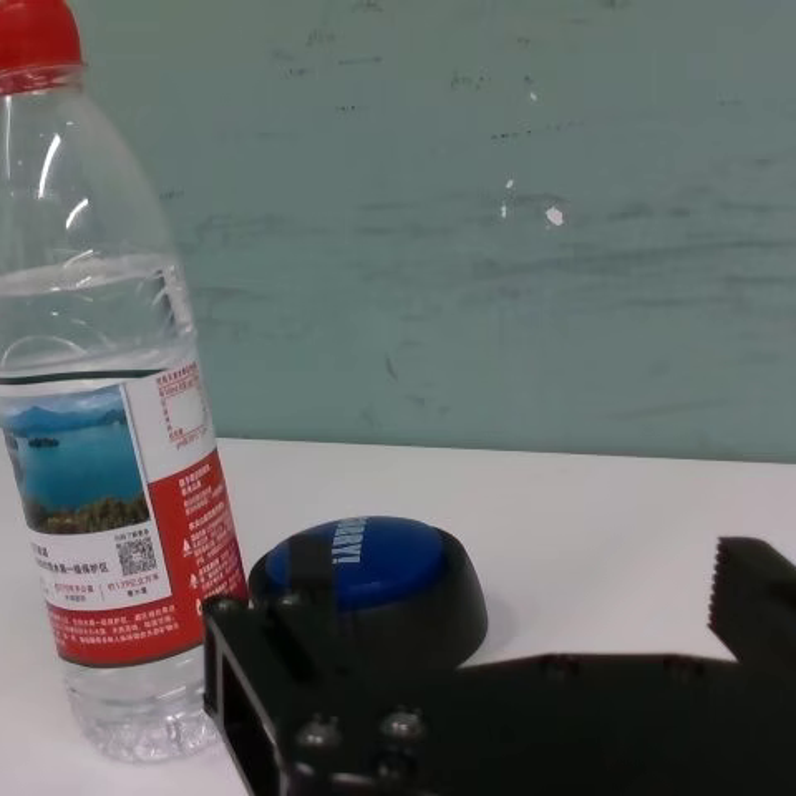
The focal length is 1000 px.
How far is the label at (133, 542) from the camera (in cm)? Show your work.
Physical size ≈ 8.5 cm
Opposite edges: (96, 377), (160, 657)
Size in the image = √((160 − 96)² + (657 − 377)²) = 287 px
Depth = focal length × physical size / size in the image = 1000 × 8.5 / 287 = 29.6 cm
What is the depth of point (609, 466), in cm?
49.7
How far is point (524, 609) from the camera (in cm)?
37.2
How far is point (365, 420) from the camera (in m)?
0.60
